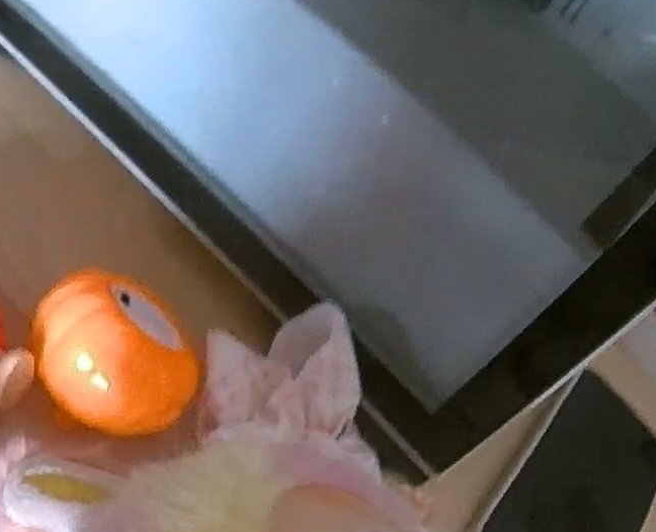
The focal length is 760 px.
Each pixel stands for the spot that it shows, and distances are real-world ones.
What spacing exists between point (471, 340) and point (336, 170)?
72 millimetres

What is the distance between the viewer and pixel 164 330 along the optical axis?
23.1 cm

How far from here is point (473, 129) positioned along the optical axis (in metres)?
0.220

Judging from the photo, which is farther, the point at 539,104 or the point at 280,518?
the point at 539,104

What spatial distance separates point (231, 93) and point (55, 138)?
0.098m

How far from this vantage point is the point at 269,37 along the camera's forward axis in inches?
10.04

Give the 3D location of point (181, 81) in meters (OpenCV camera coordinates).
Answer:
(-0.055, -0.072, 0.283)

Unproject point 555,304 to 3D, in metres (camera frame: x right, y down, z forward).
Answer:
(0.067, 0.010, 0.218)

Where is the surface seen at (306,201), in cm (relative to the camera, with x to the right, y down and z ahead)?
(-0.8, -2.3, 27.0)

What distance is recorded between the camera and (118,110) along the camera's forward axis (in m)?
0.305

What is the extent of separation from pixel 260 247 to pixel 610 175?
139 mm

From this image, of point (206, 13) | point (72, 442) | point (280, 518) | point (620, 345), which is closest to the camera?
point (280, 518)

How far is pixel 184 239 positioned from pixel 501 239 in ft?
0.474

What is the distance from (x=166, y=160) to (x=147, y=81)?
34 mm

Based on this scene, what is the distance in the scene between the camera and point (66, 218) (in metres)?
0.295

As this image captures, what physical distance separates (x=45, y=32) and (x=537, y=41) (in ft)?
0.718

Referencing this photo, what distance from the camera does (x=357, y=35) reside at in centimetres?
23.6

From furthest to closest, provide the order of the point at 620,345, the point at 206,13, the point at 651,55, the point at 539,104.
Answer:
the point at 620,345 > the point at 206,13 > the point at 539,104 > the point at 651,55

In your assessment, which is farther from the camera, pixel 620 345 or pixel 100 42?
pixel 620 345

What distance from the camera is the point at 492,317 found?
23.5 centimetres

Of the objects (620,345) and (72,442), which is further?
(620,345)

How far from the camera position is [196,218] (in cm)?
29.6

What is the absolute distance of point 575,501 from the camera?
31.0 centimetres
